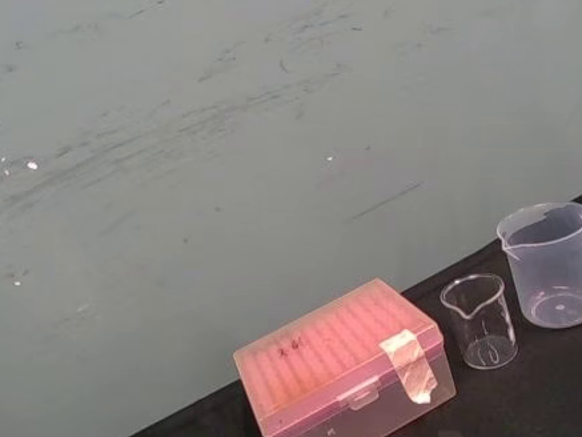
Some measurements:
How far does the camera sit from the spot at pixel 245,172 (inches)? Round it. That's 25 inches.
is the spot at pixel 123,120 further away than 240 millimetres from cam yes
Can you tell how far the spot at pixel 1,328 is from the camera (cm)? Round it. I'd say 63 centimetres.
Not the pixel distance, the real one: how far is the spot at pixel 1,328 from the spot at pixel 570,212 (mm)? Roughly 613 millimetres.
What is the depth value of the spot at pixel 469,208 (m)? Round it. Estimated at 0.74 metres.
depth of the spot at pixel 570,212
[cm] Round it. The spot at pixel 570,212 sits about 33 centimetres away.
